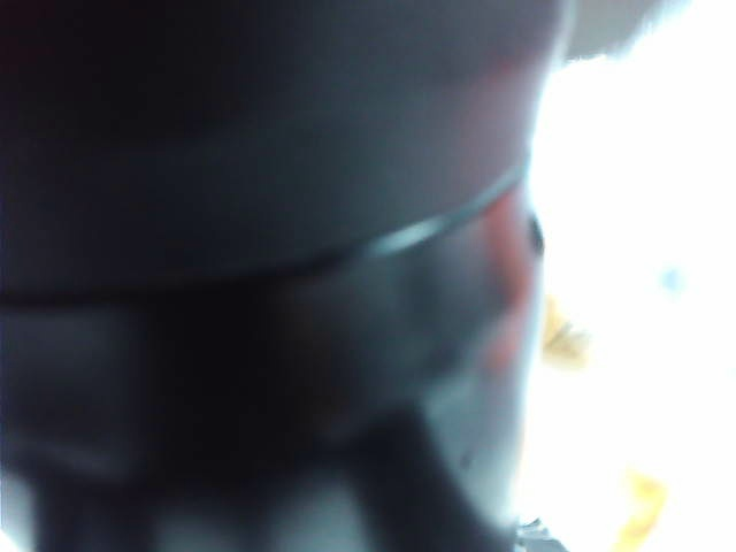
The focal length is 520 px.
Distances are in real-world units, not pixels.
- the spot at (599, 405) to the spot at (650, 375) straight line: 1.3 inches
- sensor-to-spot at (644, 521) distance: 9.3 inches
- depth reading for the spot at (643, 423): 10.6 inches
- viewer distance to the spot at (650, 375): 10.6 inches
- depth of the spot at (664, 531): 9.4 inches
- estimated depth of the spot at (699, 205): 10.0 inches
- the spot at (604, 392) observed depth: 11.4 inches
- range to the spot at (599, 405): 11.4 inches
